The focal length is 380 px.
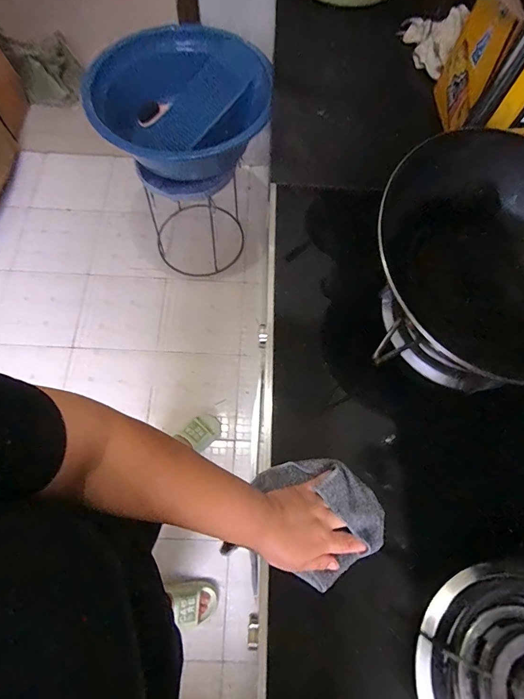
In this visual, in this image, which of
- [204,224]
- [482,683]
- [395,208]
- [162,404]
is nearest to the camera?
[482,683]

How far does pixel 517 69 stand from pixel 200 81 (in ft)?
2.742

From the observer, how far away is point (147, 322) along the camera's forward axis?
1.447 meters

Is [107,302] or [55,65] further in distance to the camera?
[55,65]

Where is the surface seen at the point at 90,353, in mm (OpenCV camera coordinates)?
(-635, 15, 1385)

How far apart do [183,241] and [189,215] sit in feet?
0.364

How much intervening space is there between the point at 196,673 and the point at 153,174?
1414 millimetres

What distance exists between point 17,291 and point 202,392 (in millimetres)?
815

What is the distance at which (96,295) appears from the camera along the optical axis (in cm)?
145.8

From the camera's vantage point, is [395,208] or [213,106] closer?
[395,208]

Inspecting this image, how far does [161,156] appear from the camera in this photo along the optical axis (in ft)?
3.431

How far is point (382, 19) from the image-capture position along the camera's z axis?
879 millimetres

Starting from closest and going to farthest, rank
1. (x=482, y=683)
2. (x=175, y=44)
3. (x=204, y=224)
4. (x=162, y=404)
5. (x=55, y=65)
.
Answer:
(x=482, y=683), (x=175, y=44), (x=162, y=404), (x=204, y=224), (x=55, y=65)

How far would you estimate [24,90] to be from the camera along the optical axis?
1.709 metres

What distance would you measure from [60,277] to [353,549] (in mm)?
1460

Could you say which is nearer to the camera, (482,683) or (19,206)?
(482,683)

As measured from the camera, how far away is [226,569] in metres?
1.146

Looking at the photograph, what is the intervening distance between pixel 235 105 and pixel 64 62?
4.541 ft

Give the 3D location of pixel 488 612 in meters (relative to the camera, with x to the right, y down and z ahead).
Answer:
(0.256, 0.297, 0.431)

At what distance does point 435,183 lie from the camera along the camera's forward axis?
0.530 metres

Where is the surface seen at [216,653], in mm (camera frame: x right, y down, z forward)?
(-130, 865, 1079)

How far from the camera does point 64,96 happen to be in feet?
6.003

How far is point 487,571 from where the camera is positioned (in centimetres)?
44.8
